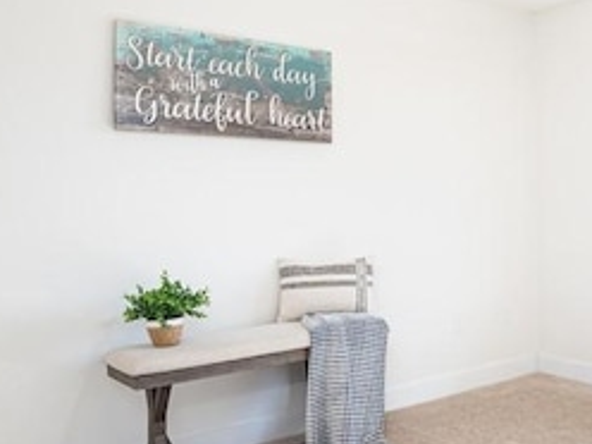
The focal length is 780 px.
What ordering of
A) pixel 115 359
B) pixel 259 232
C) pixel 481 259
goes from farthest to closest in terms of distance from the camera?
pixel 481 259, pixel 259 232, pixel 115 359

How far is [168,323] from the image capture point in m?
3.47

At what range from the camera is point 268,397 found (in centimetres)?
394

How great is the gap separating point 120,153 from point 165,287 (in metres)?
0.64

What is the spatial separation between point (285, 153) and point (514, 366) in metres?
2.08

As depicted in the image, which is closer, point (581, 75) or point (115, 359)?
point (115, 359)

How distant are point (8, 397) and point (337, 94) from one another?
2057 millimetres

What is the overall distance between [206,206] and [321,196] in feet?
2.05

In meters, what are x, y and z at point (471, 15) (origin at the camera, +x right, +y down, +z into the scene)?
(1.08, -1.28, 4.67)

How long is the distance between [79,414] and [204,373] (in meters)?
0.61

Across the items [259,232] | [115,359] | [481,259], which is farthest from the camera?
[481,259]

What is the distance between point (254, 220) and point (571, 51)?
230cm

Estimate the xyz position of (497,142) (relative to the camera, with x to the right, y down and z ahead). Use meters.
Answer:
(1.29, -0.51, 4.83)

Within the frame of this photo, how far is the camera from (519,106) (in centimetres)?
492

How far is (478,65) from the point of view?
4719mm

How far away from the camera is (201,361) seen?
3.30m

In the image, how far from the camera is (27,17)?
3.45 metres

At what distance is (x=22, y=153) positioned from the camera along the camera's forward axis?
3.46 m

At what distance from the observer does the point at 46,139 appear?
11.5 ft

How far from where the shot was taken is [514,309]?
193 inches

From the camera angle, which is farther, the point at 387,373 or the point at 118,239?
the point at 387,373

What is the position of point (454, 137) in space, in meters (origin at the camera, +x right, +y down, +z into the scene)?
(0.97, -0.52, 4.64)
